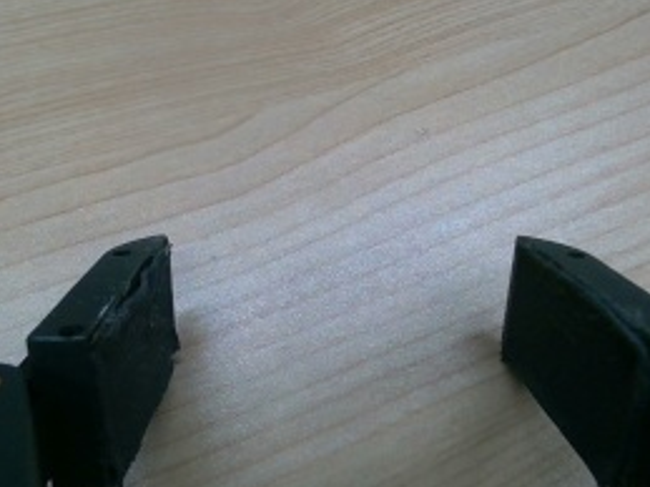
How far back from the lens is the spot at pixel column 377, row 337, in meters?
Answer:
0.109 meters
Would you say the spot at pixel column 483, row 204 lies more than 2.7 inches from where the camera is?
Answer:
Yes
